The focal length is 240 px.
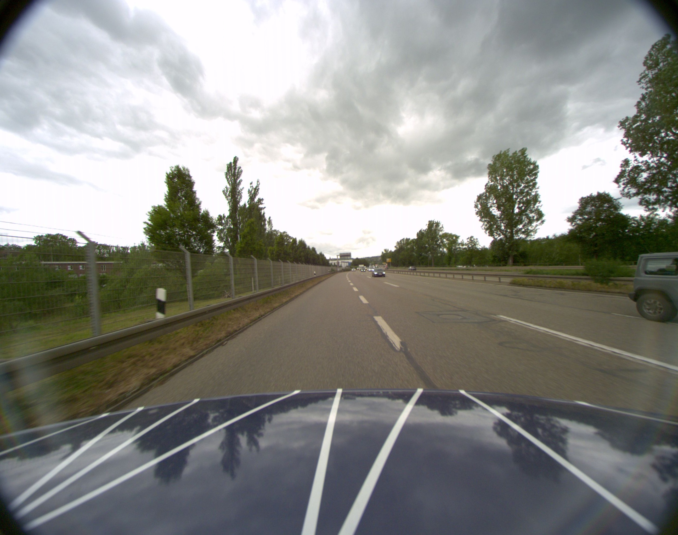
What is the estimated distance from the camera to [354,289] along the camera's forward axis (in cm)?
1635

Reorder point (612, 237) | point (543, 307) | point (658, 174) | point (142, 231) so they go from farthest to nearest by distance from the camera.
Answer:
point (612, 237), point (658, 174), point (142, 231), point (543, 307)

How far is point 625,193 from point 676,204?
4.64m

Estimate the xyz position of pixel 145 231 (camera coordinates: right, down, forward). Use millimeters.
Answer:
(-8463, -1694, 10330)

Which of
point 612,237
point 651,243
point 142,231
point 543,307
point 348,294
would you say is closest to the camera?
point 543,307

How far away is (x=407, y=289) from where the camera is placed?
15119 mm

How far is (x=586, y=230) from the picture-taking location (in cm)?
3241

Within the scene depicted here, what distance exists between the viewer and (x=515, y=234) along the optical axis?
48789 millimetres

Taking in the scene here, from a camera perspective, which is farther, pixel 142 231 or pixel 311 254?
pixel 311 254

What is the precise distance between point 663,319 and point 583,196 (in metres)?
40.2

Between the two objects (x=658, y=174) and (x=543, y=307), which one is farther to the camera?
(x=658, y=174)

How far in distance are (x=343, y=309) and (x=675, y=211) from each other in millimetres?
38946

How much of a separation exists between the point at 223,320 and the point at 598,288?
1132 cm

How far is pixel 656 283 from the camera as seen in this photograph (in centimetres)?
577

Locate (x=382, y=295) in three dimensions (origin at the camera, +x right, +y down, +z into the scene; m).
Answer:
(2.26, 1.35, 12.65)

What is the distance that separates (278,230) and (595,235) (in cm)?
6945

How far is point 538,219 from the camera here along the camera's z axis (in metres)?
45.1

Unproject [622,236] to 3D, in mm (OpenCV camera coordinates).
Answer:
(36541, -4421, 30865)

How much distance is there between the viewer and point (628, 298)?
636 centimetres

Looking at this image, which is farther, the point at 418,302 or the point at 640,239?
the point at 640,239

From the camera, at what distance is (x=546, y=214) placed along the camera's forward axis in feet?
151

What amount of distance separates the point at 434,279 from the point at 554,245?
129 ft

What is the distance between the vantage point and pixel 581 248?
34268 mm
